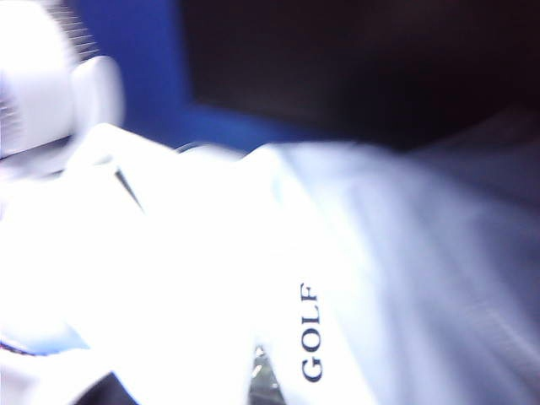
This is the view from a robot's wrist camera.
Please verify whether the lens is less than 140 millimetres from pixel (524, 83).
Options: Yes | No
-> No
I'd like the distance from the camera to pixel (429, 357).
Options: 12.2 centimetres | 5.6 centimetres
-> 12.2 centimetres
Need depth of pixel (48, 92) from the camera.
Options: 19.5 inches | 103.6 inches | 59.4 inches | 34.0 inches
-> 19.5 inches
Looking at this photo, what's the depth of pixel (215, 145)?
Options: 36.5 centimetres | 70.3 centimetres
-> 70.3 centimetres
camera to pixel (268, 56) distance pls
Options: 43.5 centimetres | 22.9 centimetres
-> 43.5 centimetres
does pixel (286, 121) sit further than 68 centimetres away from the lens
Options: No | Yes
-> No
